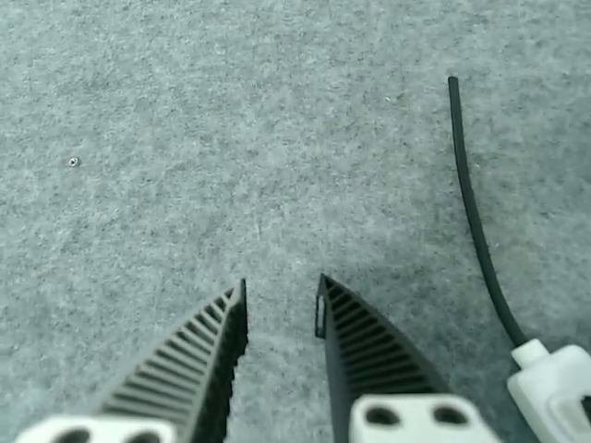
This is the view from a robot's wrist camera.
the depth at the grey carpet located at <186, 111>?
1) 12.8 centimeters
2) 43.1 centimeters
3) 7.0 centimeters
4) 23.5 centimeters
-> 4)
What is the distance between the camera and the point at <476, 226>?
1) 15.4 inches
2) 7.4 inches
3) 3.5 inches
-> 2)
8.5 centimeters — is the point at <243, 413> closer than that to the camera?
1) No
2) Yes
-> 1)
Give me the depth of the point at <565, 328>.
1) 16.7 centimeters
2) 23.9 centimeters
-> 1)
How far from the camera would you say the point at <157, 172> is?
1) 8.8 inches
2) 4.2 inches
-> 1)
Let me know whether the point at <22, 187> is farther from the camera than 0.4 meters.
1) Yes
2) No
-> 2)
